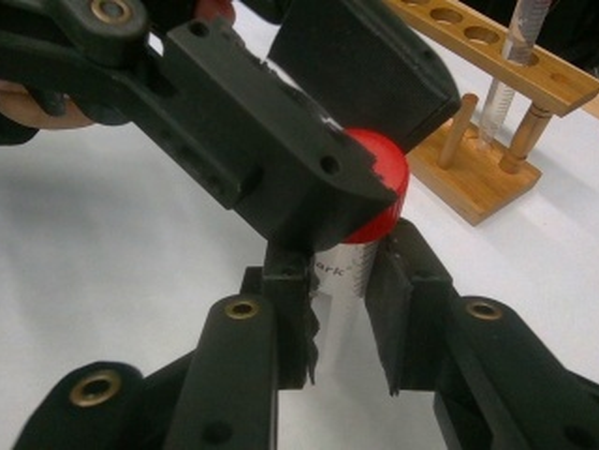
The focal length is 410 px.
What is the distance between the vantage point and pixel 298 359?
0.263 ft

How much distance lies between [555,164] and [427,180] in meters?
0.111

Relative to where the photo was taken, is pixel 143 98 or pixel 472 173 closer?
pixel 143 98

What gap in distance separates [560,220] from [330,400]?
204 mm

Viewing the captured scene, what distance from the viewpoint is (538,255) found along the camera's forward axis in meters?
0.262

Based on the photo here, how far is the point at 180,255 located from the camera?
0.826 ft

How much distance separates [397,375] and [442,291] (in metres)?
0.020

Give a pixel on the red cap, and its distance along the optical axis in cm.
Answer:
(388, 160), 10.0 cm

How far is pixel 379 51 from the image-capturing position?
95 mm

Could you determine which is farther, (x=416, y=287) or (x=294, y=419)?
(x=294, y=419)

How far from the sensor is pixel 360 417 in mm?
200

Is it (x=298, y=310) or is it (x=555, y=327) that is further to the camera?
(x=555, y=327)

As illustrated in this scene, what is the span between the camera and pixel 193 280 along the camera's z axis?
242 mm

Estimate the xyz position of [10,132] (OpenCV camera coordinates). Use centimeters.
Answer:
(-12.5, -4.0, 17.4)

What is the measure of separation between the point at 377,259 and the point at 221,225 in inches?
7.53

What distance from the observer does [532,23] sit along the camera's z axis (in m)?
0.229

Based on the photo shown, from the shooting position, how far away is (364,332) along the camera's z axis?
226mm

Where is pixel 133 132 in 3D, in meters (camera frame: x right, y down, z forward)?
(-0.131, -0.073, 0.320)
